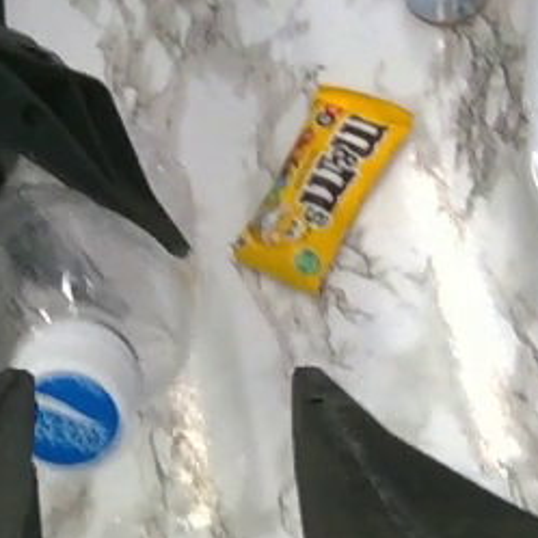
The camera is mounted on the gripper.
With pixel rows counted downward from the top edge, which has the larger row number, the yellow candy packet at column 327, row 186 or the cap at column 78, row 415?

the cap

Scanning the picture right to left like Arabic text, which would you reach first, the cap at column 78, row 415 or the yellow candy packet at column 327, row 186?

the yellow candy packet

Put a dot at the midpoint of the cap at column 78, row 415 and the yellow candy packet at column 327, row 186: is the yellow candy packet at column 327, row 186 to the dot's right or left?

right

Assuming the cap at column 78, row 415 and the yellow candy packet at column 327, row 186 were identical in real size, which would cover fewer pixels, the cap at column 78, row 415 or the yellow candy packet at column 327, row 186?

the yellow candy packet

